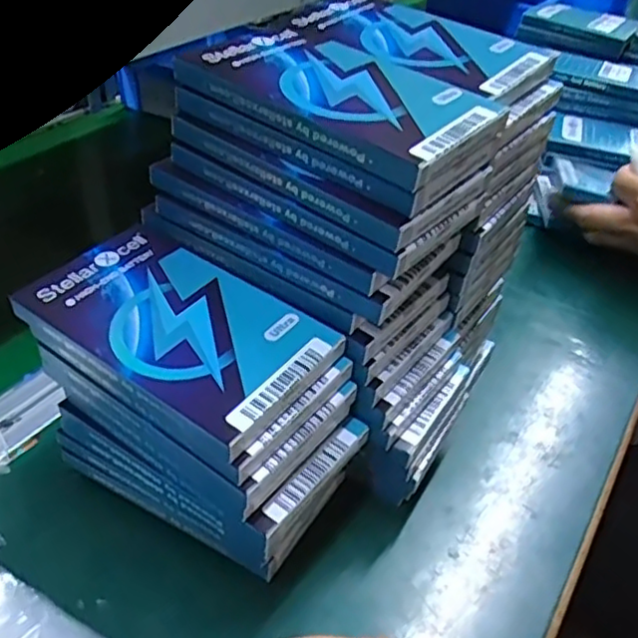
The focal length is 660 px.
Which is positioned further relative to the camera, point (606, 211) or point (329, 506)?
point (606, 211)

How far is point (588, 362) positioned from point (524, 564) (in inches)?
7.29

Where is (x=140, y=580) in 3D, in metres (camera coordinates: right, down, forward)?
(-0.090, 0.131, 0.331)

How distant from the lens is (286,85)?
0.937ft

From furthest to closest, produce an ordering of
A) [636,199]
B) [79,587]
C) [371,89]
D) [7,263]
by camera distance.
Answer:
1. [7,263]
2. [636,199]
3. [79,587]
4. [371,89]

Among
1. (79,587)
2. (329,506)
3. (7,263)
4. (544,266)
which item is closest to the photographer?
(79,587)

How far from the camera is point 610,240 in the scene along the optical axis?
551 millimetres

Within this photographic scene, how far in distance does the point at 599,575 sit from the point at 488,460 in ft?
0.997

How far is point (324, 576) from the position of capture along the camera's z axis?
34.0 centimetres

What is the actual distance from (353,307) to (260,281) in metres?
0.052

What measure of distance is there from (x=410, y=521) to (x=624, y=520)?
0.339 metres

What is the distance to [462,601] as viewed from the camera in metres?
0.333

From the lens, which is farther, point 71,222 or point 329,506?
point 71,222

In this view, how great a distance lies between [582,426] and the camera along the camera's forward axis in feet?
1.415

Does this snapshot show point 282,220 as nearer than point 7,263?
Yes

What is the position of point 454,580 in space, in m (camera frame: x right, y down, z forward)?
(0.070, 0.135, 0.342)

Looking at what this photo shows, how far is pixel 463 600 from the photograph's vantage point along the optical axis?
1.093 ft

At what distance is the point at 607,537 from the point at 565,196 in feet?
1.035

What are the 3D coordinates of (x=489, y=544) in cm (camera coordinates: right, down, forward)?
(9.3, 12.3, 35.9)

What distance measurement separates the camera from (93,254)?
323mm

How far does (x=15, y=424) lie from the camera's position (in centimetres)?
40.8

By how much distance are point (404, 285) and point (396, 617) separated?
0.544 feet

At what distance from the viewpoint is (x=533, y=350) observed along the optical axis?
489 mm
